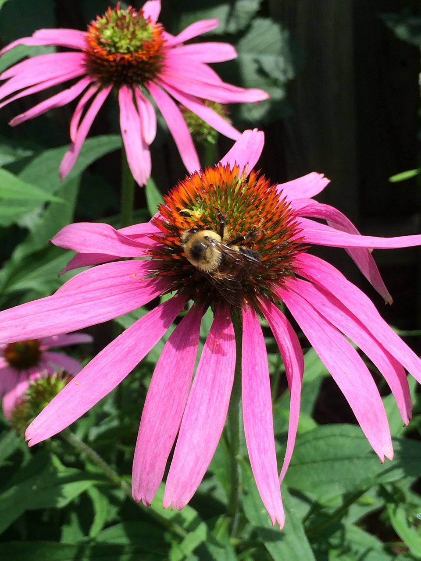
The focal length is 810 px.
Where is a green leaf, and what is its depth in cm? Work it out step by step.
Location: (152, 196)
Endpoints: (150, 177), (154, 214)
Size in pixels = √((154 - 150)² + (214 - 177)²) = 37 px
Actual size ≈ 1.0 cm
Depth = focal length × actual size / size in pixels = 810 × 1.0 / 37 = 21.9 cm
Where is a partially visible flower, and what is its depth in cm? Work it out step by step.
Location: (201, 125)
Endpoints: (190, 132), (226, 107)
Size in pixels = √((226 - 190)² + (132 - 107)²) = 44 px
Actual size ≈ 1.4 cm
Depth = focal length × actual size / size in pixels = 810 × 1.4 / 44 = 25.8 cm
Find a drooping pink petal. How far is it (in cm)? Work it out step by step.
Location: (260, 415)
Endpoints: (248, 304), (273, 524)
Size in pixels = √((273 - 248)² + (524 - 304)²) = 221 px
Actual size ≈ 4.3 cm
Depth = focal length × actual size / size in pixels = 810 × 4.3 / 221 = 15.8 cm
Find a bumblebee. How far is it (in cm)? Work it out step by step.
Location: (222, 258)
Endpoints: (191, 228), (243, 299)
Size in pixels = √((243 - 191)² + (299 - 228)²) = 88 px
Actual size ≈ 1.8 cm
Depth = focal length × actual size / size in pixels = 810 × 1.8 / 88 = 16.6 cm
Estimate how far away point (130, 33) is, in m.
0.255
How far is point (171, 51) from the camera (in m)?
0.258
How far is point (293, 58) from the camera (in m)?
0.319
